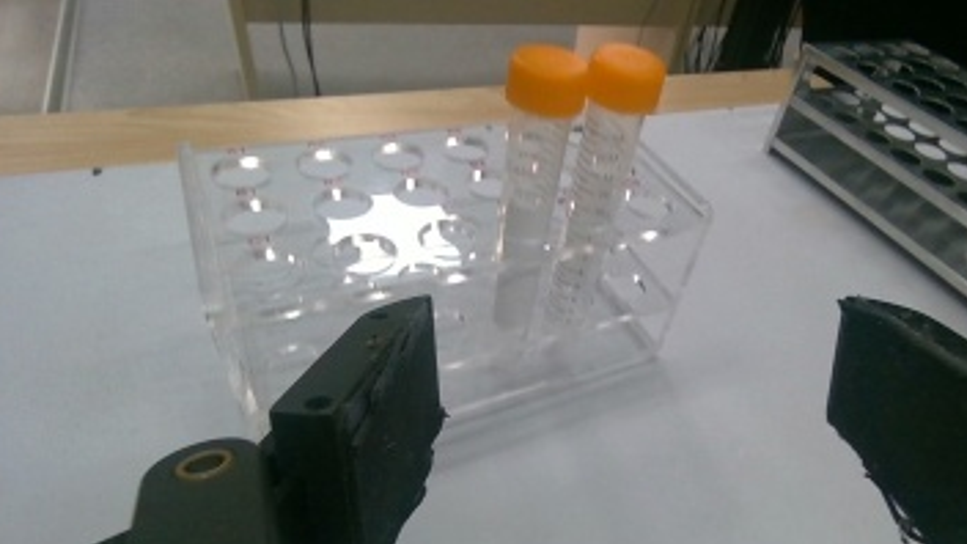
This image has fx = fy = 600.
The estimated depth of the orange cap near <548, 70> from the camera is 14.6 cm.
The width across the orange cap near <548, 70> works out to 1.8 cm.
